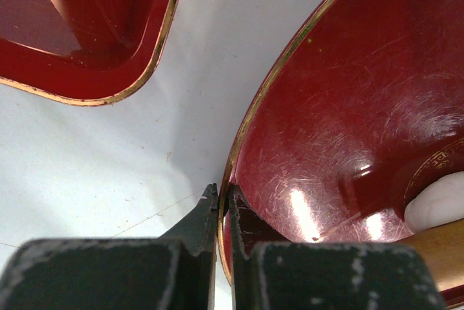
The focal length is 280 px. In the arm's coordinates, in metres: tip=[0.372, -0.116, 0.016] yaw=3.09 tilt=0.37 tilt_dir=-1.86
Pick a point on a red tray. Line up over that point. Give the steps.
Red tray: at (71, 50)
Spot straight below the gripper: (224, 186)
Gap right in the picture: about -0.061 m
Gap up in the picture: about 0.073 m
Picture right, in the arm's axes = (cos(yaw), sin(yaw)) = (cos(3.09), sin(3.09)) = (-0.999, 0.052)
Picture up, in the arm's axes = (-sin(yaw), cos(yaw)) = (-0.052, -0.999)
Move = gap right * picture right + gap up * picture up = -0.061 * (-0.999, 0.052) + 0.073 * (-0.052, -0.999) = (0.057, -0.076) m
Target = tip + move = (0.372, -0.116) + (0.057, -0.076) = (0.429, -0.192) m
Distance to move = sqrt(0.057^2 + (-0.076)^2) = 0.095 m
Lined up already (within 0.02 m)? 0.095 >= 0.02, so no
